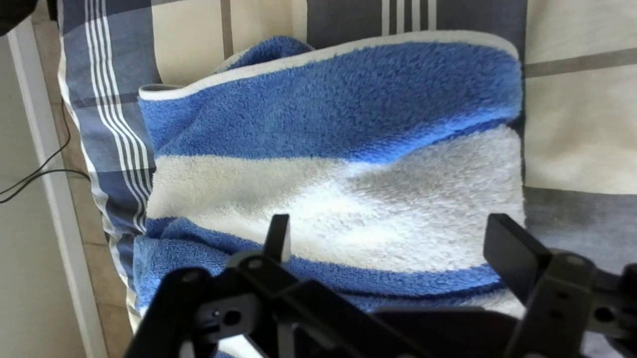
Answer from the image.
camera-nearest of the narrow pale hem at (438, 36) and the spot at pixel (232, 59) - the narrow pale hem at (438, 36)
